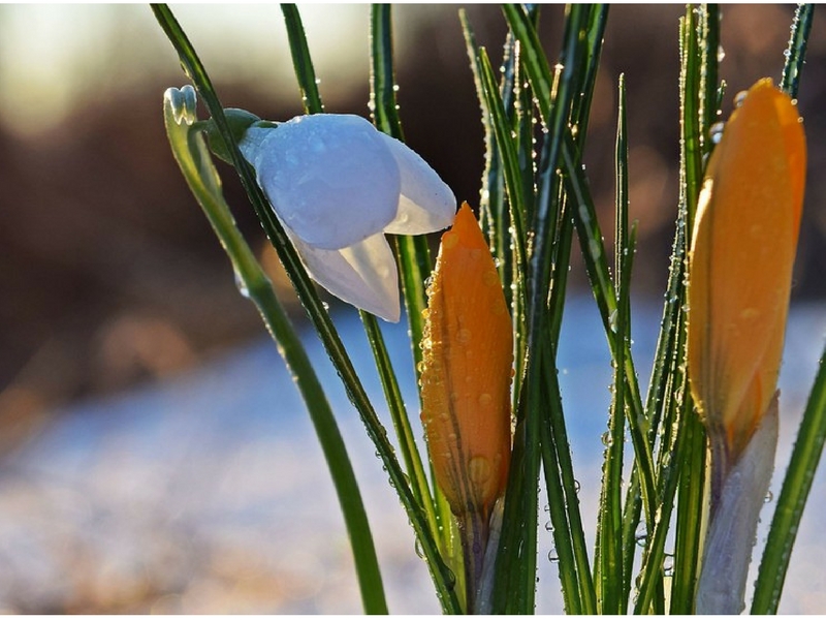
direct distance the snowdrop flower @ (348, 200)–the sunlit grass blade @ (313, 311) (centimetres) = 1
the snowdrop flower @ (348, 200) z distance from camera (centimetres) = 13
